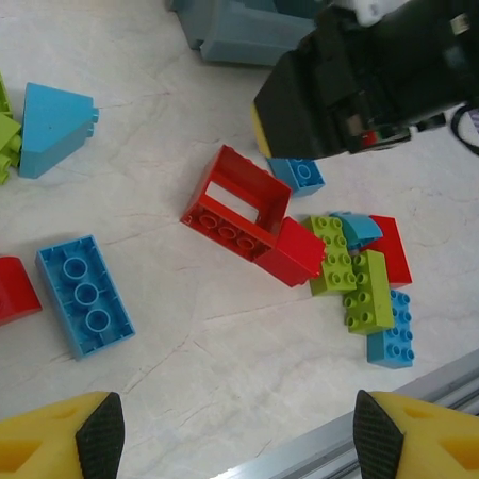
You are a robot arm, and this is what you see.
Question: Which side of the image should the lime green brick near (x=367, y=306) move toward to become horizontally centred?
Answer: left

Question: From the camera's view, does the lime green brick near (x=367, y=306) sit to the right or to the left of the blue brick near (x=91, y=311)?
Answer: right

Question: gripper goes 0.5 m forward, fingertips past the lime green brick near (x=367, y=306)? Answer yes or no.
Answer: Yes.

